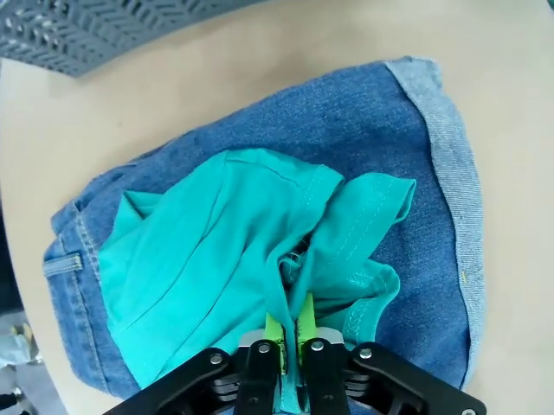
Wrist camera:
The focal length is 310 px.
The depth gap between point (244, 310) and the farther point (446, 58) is 5.5 centimetres.
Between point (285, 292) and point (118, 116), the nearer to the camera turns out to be point (285, 292).
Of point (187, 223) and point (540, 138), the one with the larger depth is point (540, 138).
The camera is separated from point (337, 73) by 14.8 centimetres.
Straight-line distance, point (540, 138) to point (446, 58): 9.5 centimetres.
